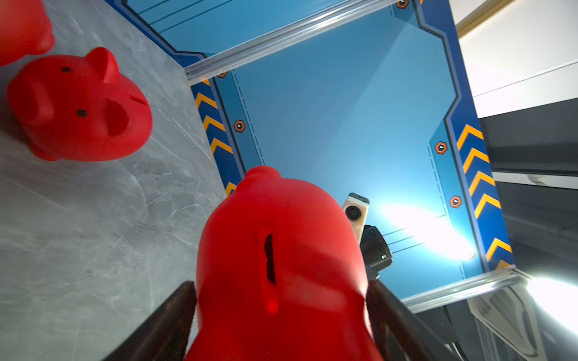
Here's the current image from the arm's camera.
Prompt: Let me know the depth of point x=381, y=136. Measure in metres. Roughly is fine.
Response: 0.75 metres

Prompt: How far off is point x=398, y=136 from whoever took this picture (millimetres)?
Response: 747 millimetres

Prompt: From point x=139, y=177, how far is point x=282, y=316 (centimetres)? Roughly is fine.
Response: 36 centimetres

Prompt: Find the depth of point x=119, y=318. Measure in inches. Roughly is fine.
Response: 9 inches

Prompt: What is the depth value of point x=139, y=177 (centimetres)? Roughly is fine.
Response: 34 centimetres

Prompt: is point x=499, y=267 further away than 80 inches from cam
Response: nope

